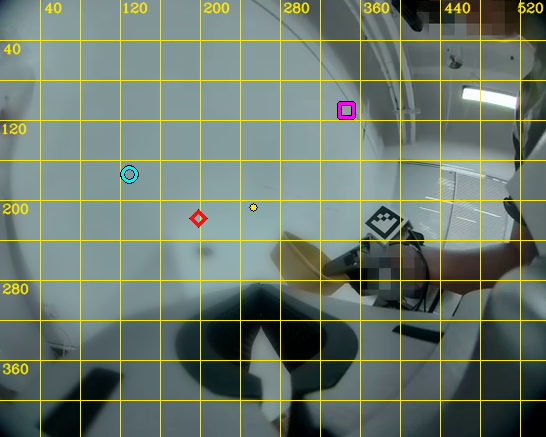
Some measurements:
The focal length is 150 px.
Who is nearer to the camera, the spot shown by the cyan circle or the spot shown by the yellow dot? the spot shown by the cyan circle
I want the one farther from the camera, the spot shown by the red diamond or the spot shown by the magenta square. the spot shown by the magenta square
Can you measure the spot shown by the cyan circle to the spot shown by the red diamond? approximately 32.3 cm
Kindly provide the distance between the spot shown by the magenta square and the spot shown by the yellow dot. approximately 146.1 cm
